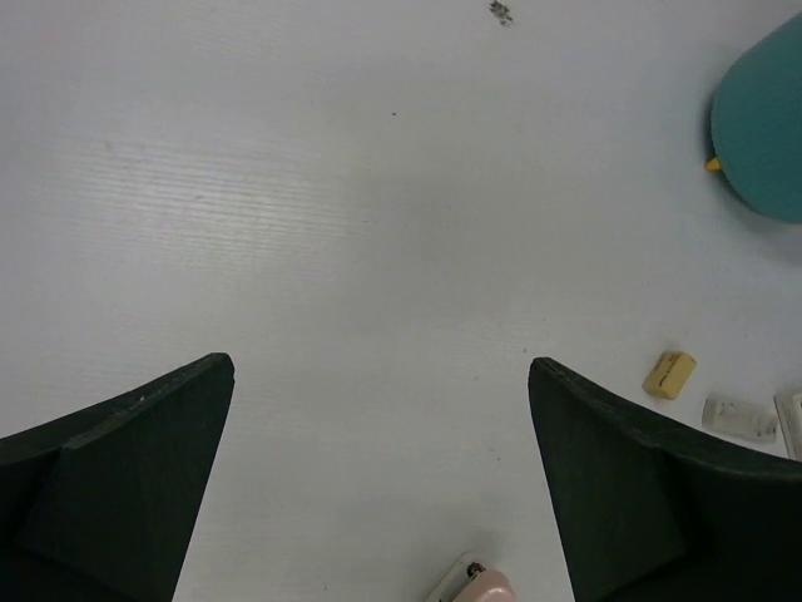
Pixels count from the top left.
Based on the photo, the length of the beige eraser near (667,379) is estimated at 3 centimetres.
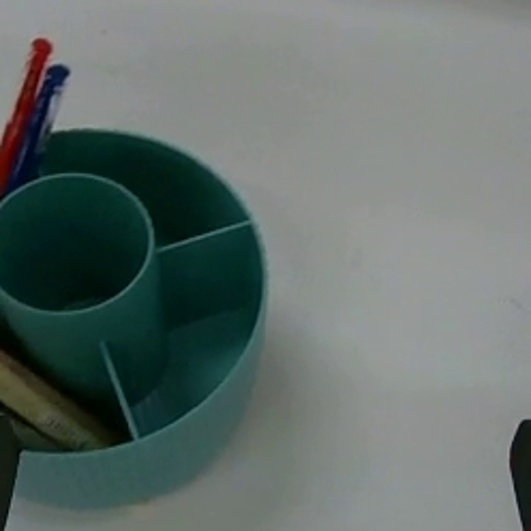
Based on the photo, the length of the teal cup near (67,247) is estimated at 9 centimetres.
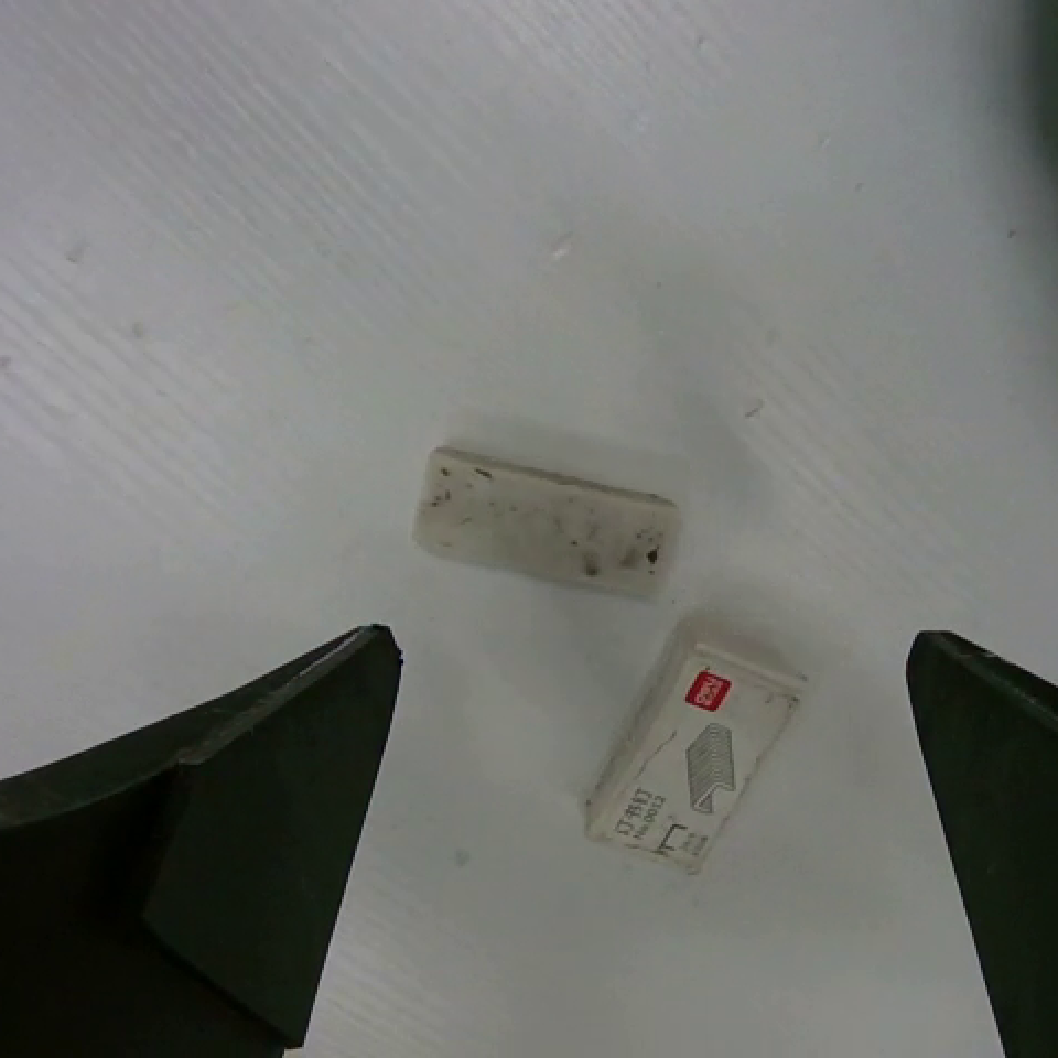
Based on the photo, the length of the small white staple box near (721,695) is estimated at 6 centimetres.
